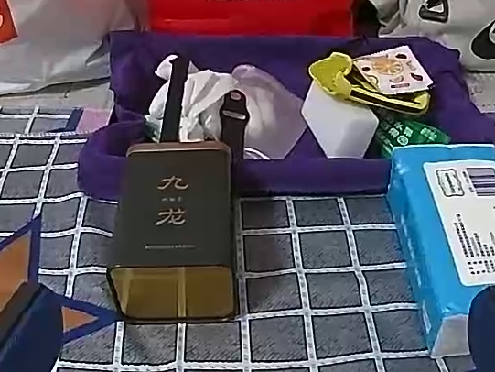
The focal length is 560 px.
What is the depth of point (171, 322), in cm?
36.6
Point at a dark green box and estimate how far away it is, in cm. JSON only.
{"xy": [175, 235], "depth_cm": 34.8}
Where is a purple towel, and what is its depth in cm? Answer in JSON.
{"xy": [449, 98], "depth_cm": 53.4}
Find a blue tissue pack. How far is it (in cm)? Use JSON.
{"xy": [472, 240], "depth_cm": 35.3}
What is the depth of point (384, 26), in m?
0.66
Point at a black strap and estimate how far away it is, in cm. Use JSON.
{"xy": [234, 121], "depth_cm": 51.1}
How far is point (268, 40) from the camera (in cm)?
60.4
